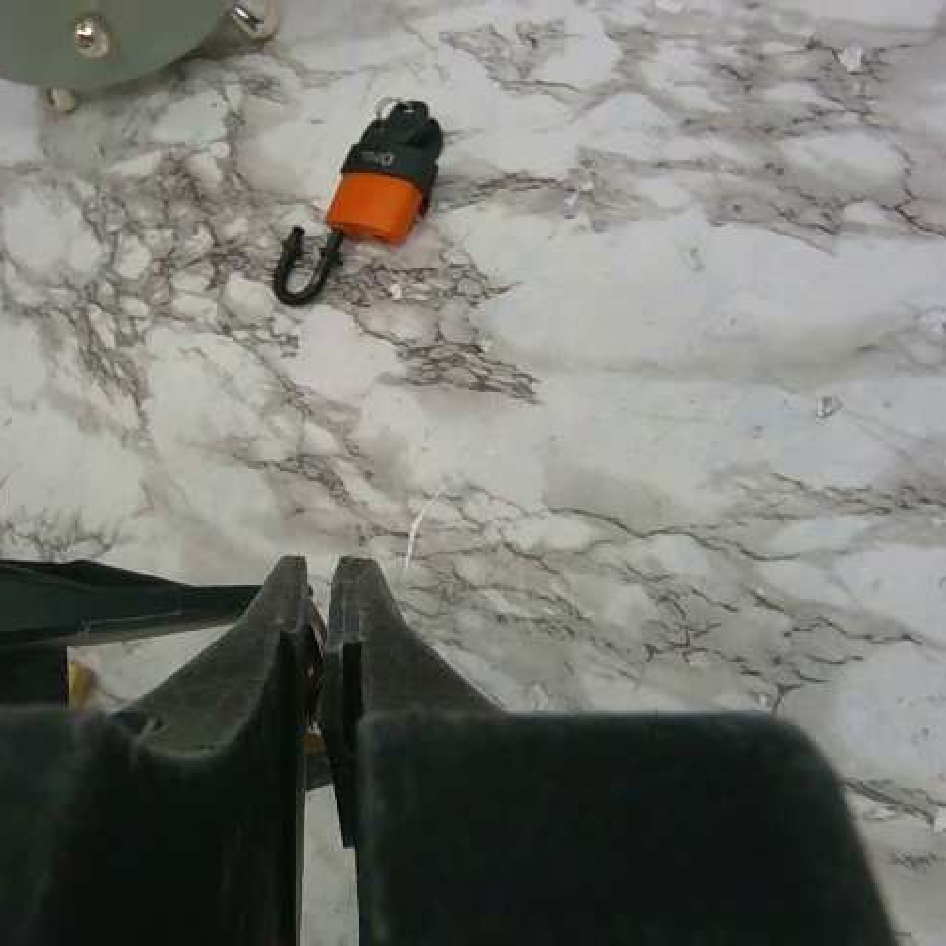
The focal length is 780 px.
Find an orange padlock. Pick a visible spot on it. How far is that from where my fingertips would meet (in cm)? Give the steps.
Where the fingertips would meet: pixel (326, 572), depth ≈ 14.9 cm
Orange padlock: pixel (391, 166), depth ≈ 35.6 cm
Forward = object depth - fingertip depth = 35.6 - 14.9 = 20.7 cm
Right of the fingertips ≈ 2.0 cm
Down from the fingertips ≈ -16.1 cm
Straight-line distance = √(forward² + right² + down²) = √(20.7² + 2.0² + (-16.1)²) = 26.3 cm
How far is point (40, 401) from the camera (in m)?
0.44
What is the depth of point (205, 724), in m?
0.07
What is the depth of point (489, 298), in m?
0.34
